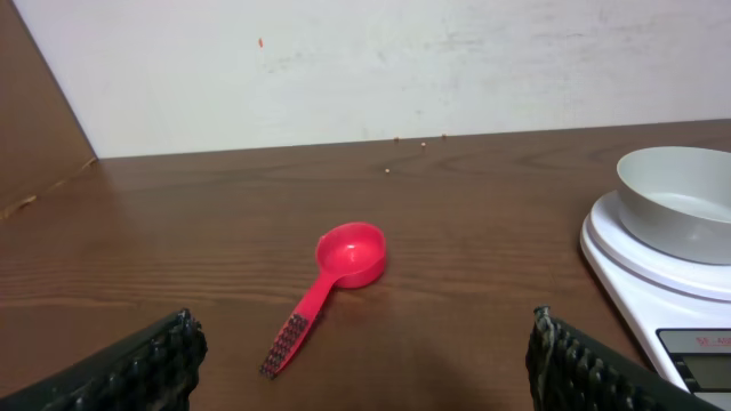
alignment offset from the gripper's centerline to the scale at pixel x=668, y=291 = right: 0.220 metres, then down: 0.103 metres
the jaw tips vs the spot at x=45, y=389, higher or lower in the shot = higher
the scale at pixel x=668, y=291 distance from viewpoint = 0.269 metres
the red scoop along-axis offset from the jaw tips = 0.237 metres
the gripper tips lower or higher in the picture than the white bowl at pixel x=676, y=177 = lower
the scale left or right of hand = right
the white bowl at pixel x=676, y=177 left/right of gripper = right
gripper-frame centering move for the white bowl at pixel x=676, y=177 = right: 0.276 metres, then down: 0.050 metres
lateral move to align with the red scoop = left: 0.017 metres
